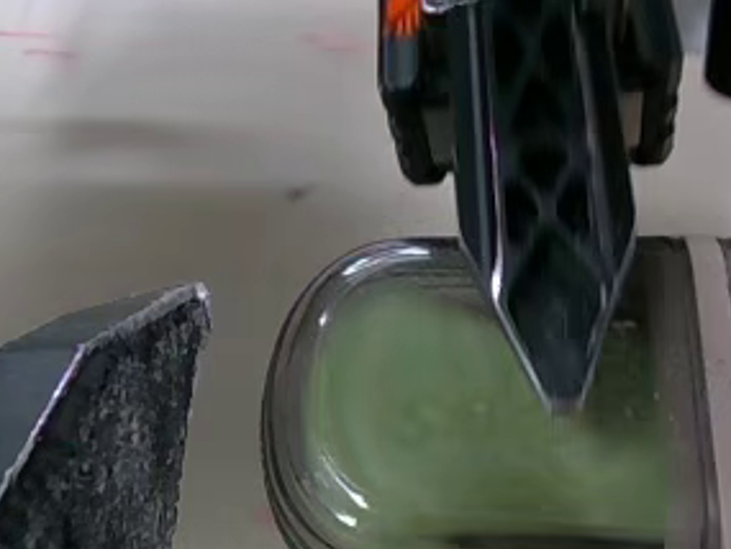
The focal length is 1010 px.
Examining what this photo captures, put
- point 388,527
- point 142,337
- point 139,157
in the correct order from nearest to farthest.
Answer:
1. point 142,337
2. point 388,527
3. point 139,157

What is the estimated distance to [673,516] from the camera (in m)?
0.159

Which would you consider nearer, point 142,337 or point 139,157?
point 142,337

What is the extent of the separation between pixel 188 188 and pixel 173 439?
0.184 meters

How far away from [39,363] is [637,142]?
0.152 metres

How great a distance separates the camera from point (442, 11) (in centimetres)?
17.6

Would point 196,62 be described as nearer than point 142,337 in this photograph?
No

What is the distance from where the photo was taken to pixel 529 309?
0.156m

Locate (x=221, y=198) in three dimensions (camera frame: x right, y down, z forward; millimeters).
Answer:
(-37, -20, 268)

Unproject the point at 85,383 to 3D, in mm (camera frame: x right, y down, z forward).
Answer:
(-20, 8, 75)

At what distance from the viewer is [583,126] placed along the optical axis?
15.8 centimetres

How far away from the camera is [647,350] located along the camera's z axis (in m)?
0.174

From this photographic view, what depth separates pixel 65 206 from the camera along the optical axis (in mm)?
264

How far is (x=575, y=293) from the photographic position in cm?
15.5

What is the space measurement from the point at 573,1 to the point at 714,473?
0.084 m

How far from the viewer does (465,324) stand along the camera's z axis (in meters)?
0.178

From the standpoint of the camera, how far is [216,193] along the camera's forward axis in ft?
0.886

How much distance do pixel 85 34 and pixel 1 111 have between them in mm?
48

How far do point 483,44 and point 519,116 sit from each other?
0.053 feet

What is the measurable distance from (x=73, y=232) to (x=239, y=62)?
0.091 metres

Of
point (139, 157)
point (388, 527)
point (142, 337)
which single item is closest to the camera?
point (142, 337)

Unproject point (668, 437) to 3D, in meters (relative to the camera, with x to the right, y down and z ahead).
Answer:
(0.051, 0.027, 0.165)
